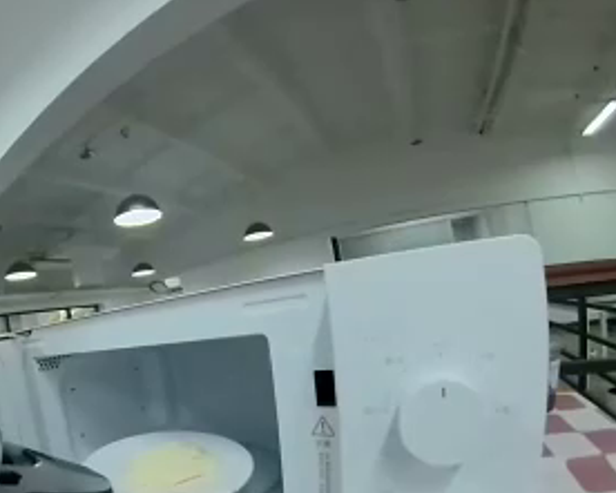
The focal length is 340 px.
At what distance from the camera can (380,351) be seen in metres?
0.158

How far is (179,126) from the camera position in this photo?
11.704 feet

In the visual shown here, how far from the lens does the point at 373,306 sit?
16.1 centimetres

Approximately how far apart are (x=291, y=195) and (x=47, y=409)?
5.407m

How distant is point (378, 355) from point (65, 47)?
1.992 meters

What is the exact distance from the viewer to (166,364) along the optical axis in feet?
1.599

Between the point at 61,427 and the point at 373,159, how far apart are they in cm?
538.2

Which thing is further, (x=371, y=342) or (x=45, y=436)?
(x=45, y=436)

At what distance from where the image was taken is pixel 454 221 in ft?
18.280

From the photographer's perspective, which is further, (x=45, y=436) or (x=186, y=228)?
(x=186, y=228)

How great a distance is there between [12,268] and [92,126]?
2875 millimetres

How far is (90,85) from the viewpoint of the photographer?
1367 mm

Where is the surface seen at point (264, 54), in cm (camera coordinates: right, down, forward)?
(-27.0, -170.1, 302.2)

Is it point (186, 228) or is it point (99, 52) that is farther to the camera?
point (186, 228)

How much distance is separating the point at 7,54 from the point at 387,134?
4.289 metres

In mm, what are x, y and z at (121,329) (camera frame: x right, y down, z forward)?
(-144, 61, 233)

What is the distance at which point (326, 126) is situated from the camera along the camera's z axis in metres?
4.415

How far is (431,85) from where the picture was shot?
3.951 metres

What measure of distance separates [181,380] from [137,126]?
131.65 inches

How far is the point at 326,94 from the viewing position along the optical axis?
3.839 meters

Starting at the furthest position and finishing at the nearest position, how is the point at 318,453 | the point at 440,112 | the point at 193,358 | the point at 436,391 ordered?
1. the point at 440,112
2. the point at 193,358
3. the point at 318,453
4. the point at 436,391

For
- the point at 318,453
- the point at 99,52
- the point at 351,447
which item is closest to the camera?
the point at 351,447

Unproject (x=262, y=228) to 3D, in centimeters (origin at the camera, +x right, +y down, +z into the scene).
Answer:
(-71.5, -29.8, 563.1)
